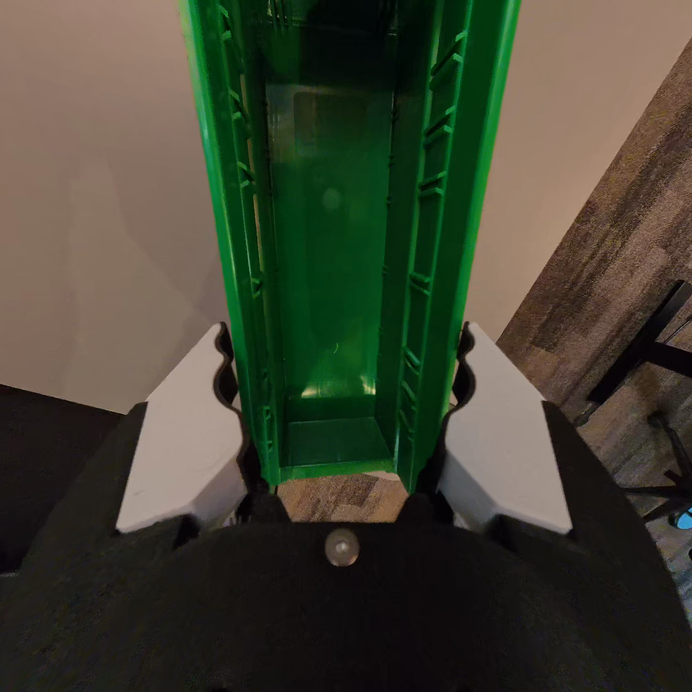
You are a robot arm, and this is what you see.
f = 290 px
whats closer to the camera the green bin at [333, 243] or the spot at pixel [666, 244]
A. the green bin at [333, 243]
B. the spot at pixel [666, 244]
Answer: A. the green bin at [333, 243]
